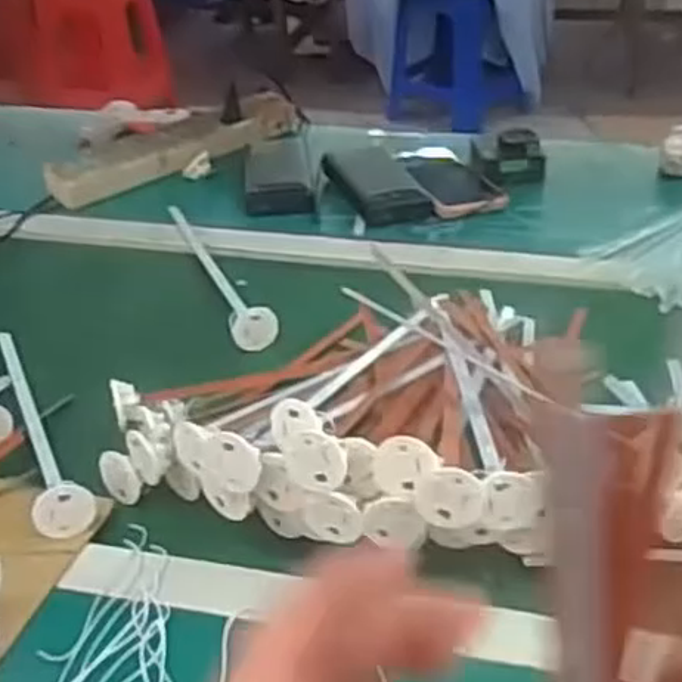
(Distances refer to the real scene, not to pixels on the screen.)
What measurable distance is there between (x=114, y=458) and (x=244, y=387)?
0.128m

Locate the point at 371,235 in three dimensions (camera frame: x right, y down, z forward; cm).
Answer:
(3.2, -11.0, 100.1)

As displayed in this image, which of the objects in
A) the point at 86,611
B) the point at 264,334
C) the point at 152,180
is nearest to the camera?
the point at 86,611

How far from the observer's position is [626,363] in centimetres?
77.5

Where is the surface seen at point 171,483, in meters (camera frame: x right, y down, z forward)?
(-0.118, 0.100, 0.662)

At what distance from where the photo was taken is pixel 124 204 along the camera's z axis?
1.104 meters

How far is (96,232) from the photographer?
3.380 feet

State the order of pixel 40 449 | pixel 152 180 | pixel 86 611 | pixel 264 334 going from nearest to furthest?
pixel 86 611 < pixel 40 449 < pixel 264 334 < pixel 152 180

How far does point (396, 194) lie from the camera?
1007 millimetres

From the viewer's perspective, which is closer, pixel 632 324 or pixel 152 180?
pixel 632 324

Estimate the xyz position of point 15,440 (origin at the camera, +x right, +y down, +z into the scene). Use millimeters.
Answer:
(-243, 75, 713)

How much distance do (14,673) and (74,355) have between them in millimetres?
335

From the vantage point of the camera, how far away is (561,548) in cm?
57.8

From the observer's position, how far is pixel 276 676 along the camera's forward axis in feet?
0.694

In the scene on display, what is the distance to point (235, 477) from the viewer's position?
0.577 meters

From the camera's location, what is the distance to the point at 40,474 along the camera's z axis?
671 mm

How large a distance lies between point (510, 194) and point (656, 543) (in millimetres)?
569

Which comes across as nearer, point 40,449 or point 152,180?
point 40,449

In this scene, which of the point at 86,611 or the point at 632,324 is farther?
the point at 632,324

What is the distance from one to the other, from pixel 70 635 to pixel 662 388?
47.4 cm

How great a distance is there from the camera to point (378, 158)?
42.02 inches

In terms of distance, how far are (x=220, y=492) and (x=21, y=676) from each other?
0.502 ft
